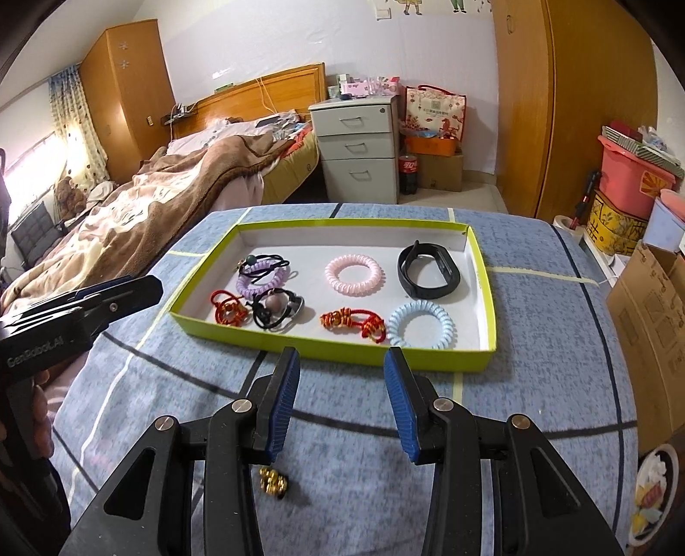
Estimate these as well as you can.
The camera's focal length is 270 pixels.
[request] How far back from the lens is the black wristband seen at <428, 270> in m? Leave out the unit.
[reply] 0.25
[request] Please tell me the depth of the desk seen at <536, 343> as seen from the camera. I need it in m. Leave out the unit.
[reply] 0.17
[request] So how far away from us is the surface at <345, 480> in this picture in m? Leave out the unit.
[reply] 0.13
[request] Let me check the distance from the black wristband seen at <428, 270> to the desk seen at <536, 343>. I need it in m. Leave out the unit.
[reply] 0.12
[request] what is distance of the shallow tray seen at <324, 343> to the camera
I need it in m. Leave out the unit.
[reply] 0.17
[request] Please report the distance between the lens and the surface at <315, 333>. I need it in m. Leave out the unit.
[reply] 0.21
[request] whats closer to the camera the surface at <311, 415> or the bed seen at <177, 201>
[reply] surface at <311, 415>
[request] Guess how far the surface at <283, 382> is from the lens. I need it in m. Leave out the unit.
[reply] 0.09
